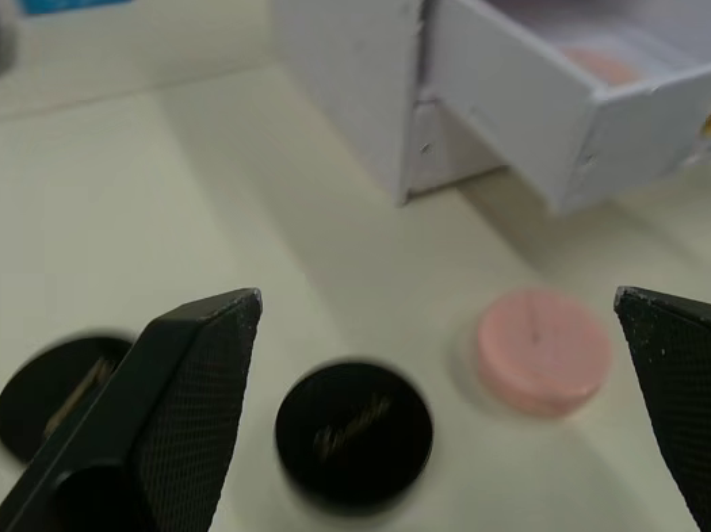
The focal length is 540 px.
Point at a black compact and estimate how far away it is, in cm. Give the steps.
Location: (354, 431)
Edge pixels: (304, 496), (400, 376)
Apparent size = √((400 - 304)² + (496 - 376)²) = 154 px
Physical size ≈ 5.2 cm
Distance = focal length × physical size / apparent size = 540 × 5.2 / 154 = 18.2 cm
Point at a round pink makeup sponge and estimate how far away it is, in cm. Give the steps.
Location: (543, 345)
Edge pixels: (544, 290), (544, 414)
Apparent size = 414 - 290 = 124 px
Physical size ≈ 5.4 cm
Distance = focal length × physical size / apparent size = 540 × 5.4 / 124 = 23.5 cm
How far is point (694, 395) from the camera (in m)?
0.077
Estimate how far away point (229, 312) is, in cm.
8.4
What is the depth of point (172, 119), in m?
0.355
